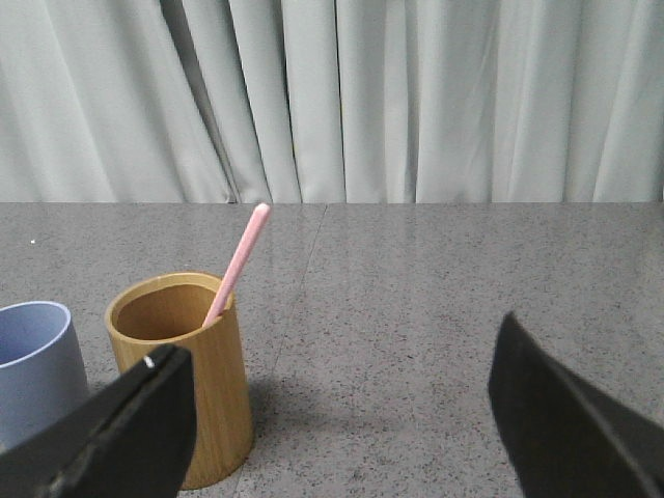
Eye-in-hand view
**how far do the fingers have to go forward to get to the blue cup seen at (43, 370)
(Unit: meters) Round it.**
0.19

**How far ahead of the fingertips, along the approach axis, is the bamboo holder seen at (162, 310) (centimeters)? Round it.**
23

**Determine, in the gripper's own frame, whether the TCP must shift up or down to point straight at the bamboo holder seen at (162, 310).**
down

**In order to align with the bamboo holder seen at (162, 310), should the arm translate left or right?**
left

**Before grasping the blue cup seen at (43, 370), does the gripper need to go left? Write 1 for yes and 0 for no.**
1

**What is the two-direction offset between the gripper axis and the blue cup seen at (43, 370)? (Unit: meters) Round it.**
left 0.20, then down 0.13

